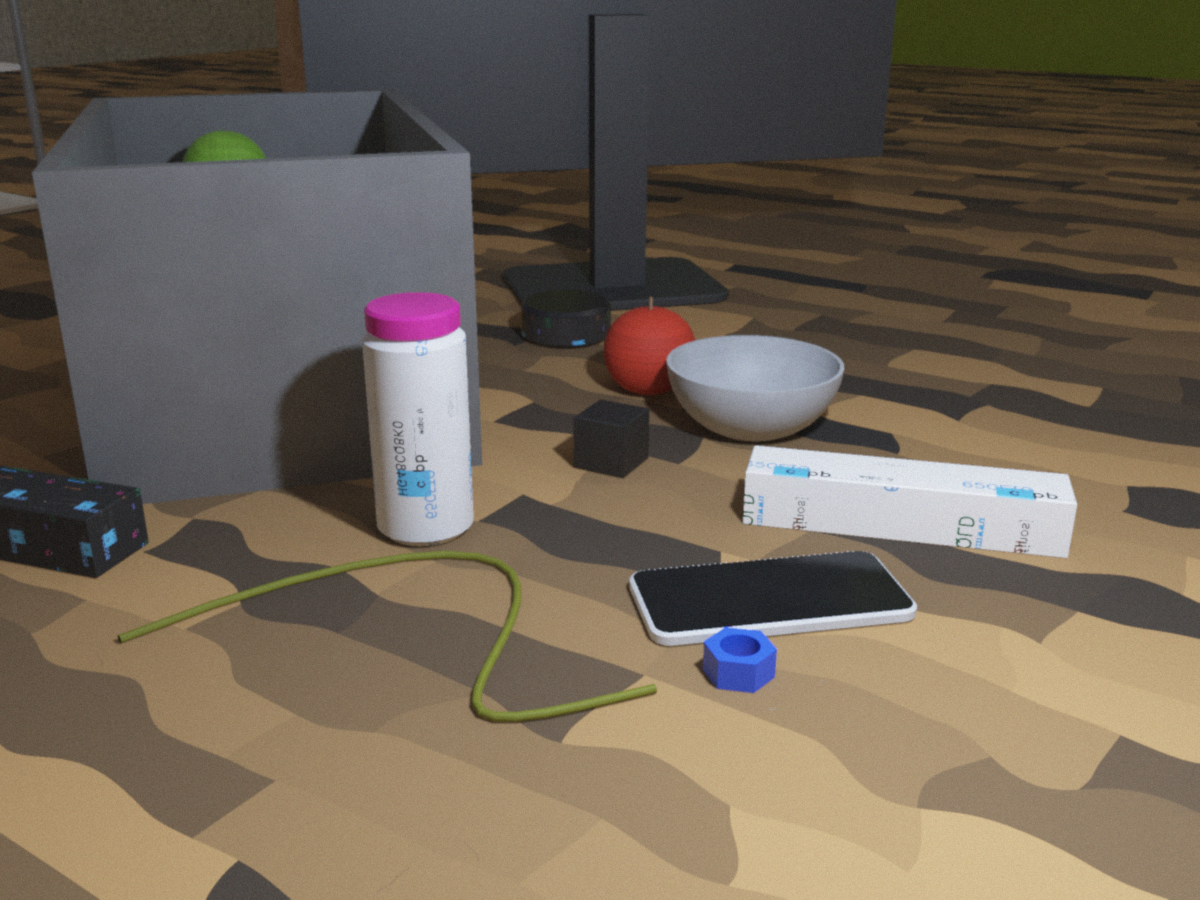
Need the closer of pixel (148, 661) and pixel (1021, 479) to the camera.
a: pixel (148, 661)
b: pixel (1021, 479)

a

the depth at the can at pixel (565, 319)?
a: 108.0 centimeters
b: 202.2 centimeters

a

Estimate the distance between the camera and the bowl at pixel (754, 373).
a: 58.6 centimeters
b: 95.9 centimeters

b

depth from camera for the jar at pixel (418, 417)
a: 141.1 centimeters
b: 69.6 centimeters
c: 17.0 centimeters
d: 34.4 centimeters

b

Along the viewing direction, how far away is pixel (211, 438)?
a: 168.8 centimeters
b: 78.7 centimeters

b

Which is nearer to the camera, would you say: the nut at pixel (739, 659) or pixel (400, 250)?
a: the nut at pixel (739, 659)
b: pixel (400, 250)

a

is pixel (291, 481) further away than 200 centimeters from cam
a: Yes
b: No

b

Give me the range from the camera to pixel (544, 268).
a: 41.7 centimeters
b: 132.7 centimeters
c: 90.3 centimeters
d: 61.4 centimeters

b

